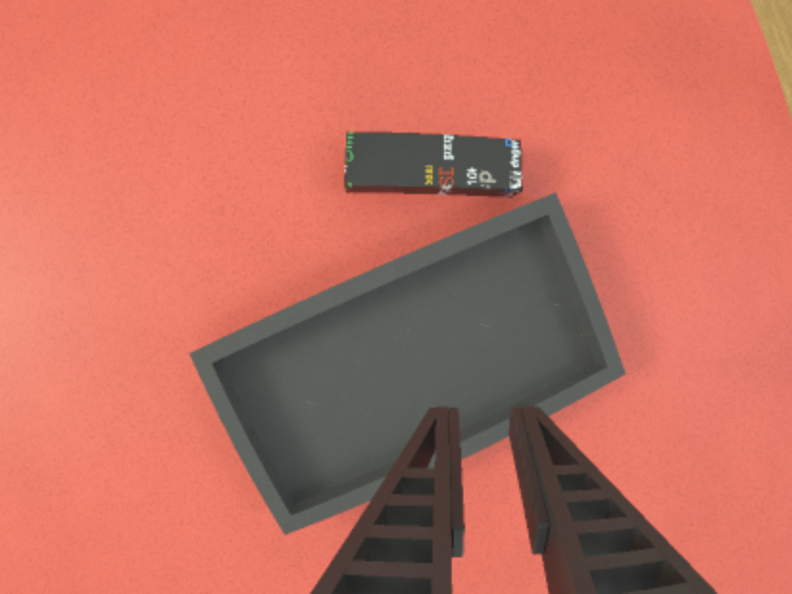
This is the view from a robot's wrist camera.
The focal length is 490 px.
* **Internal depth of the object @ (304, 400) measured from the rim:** 14 mm
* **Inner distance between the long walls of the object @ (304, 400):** 79 mm
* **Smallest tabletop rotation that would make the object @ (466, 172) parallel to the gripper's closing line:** 0 degrees
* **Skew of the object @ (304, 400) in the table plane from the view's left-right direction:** 24 degrees
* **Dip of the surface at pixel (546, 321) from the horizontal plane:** 0 degrees
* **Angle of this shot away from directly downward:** 4 degrees
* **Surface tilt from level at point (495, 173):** 0 degrees
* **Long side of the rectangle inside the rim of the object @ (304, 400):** 167 mm
